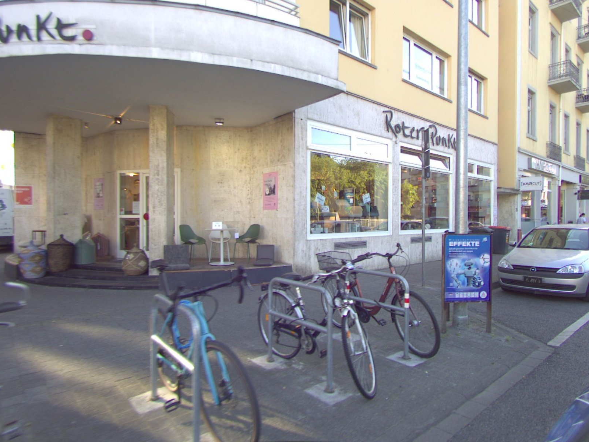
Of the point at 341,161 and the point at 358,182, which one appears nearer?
the point at 341,161

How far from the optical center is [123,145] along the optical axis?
9.41 meters

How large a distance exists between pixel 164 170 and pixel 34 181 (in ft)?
17.3

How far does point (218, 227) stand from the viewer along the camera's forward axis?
8051 millimetres

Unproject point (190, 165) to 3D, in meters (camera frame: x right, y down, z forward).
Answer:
(-2.57, -1.31, 9.01)

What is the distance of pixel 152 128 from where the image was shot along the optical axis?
7.38m

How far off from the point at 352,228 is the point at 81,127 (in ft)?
24.4

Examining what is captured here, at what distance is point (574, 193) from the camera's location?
2425cm

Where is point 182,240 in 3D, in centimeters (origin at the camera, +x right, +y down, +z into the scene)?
(-275, 46, 899)

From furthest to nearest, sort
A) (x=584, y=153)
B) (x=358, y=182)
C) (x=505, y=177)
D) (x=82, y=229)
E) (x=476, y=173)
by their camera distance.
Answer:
1. (x=584, y=153)
2. (x=358, y=182)
3. (x=505, y=177)
4. (x=476, y=173)
5. (x=82, y=229)

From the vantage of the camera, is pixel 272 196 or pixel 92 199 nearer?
pixel 272 196

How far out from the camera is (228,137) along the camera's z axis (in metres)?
9.08

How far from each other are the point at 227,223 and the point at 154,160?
244cm

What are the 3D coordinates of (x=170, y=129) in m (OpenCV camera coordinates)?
(-3.07, -2.20, 9.04)

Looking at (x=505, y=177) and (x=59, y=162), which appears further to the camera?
(x=505, y=177)

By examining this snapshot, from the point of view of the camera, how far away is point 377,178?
10.6 metres

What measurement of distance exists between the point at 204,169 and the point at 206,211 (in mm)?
1001

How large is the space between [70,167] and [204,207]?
3083 millimetres

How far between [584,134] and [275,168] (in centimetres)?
2598

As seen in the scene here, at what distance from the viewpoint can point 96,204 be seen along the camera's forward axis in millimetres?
10073

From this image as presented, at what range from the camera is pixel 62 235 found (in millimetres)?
8051

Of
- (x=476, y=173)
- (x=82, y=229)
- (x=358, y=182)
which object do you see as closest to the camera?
(x=82, y=229)

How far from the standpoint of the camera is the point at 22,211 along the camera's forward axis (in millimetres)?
9995
